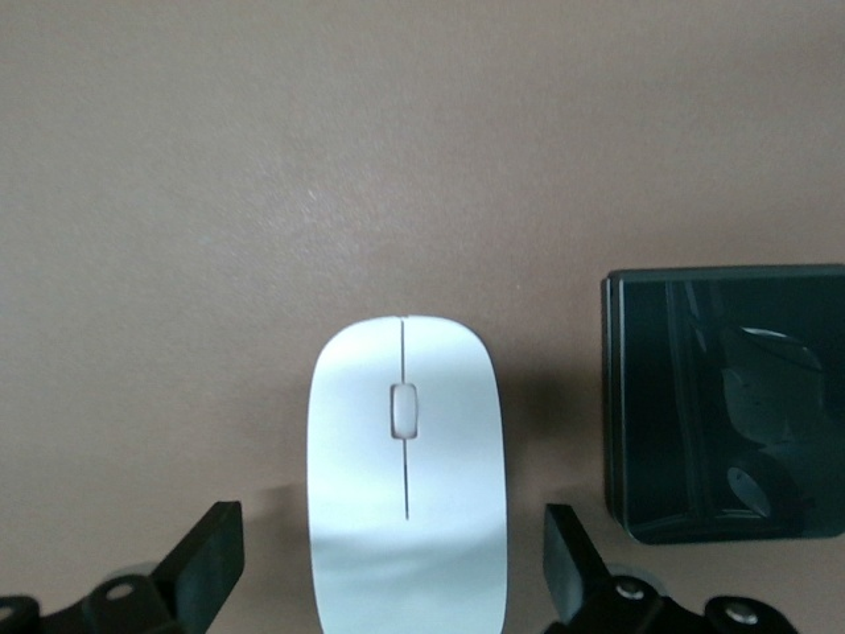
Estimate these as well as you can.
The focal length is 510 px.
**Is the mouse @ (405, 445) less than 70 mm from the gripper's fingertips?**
yep

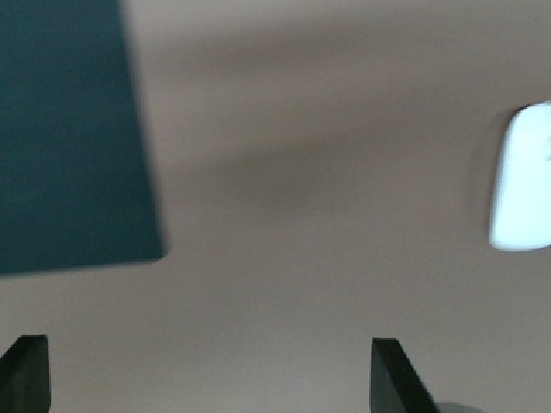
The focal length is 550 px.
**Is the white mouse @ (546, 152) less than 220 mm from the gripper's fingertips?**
nope

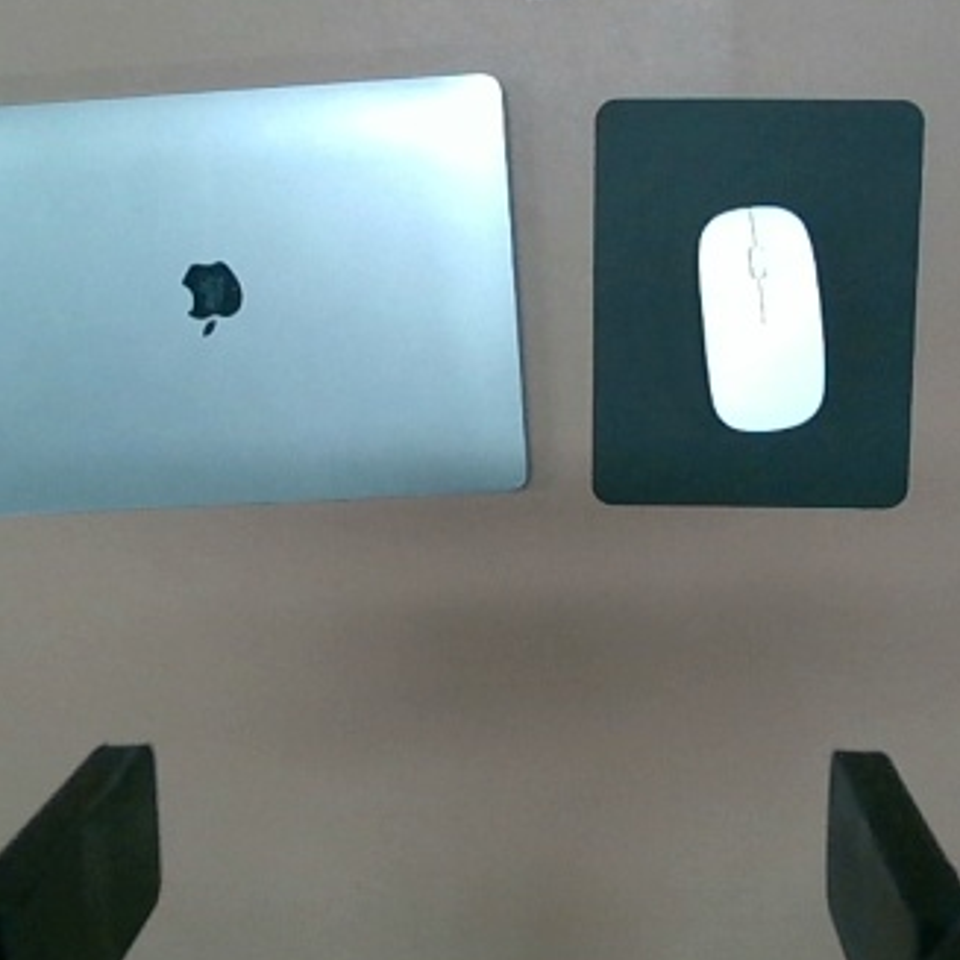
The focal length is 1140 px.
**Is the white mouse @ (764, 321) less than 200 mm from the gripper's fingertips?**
nope

